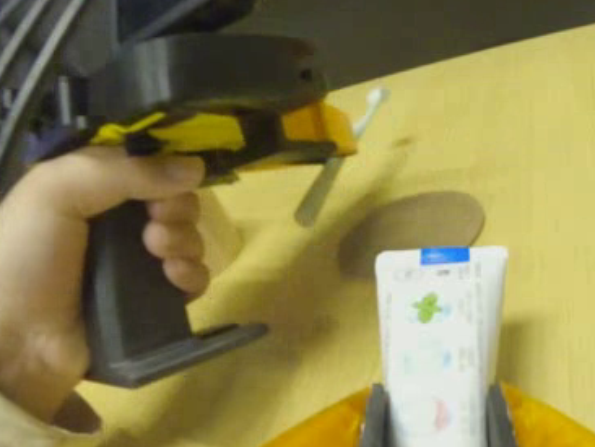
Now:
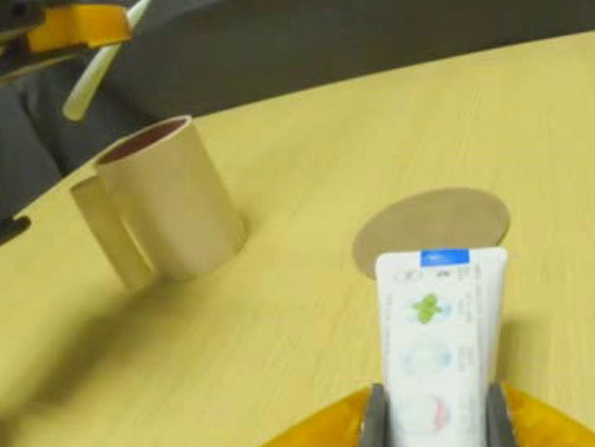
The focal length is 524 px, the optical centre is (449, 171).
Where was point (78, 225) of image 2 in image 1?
hidden
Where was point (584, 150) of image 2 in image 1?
[565, 147]
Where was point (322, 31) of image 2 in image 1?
[315, 42]
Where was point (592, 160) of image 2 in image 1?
[572, 157]
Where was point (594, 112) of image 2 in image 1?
[577, 109]
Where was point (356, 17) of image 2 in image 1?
[347, 25]
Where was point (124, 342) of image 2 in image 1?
hidden
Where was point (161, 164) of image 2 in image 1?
hidden
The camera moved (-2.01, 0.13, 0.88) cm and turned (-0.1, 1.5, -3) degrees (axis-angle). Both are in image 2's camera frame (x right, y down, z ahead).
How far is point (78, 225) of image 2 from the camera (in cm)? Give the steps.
Match in image 1: hidden, so can't triangulate
Estimated depth ≈ 47.2 cm
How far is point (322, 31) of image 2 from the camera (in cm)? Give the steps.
Match in image 1: (315, 42)
Lens distortion: too large to triangulate
Estimated depth ≈ 68.0 cm
